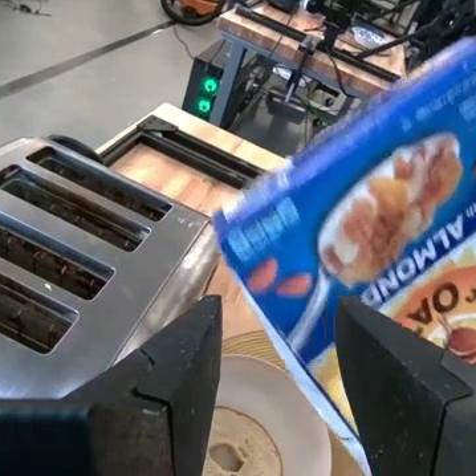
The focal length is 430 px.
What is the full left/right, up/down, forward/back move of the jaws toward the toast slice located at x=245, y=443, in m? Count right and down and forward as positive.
[-0.011, 0.285, 0.241]
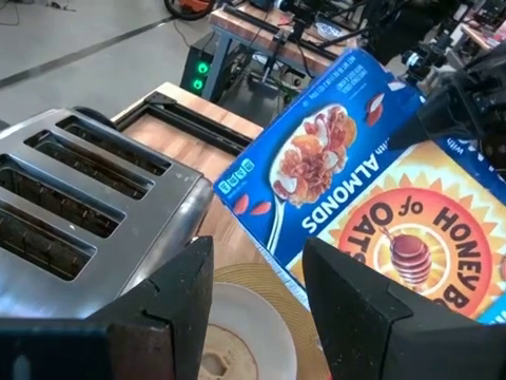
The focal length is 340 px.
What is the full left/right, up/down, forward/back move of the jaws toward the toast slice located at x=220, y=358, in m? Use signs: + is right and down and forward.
[-0.025, 0.283, 0.232]
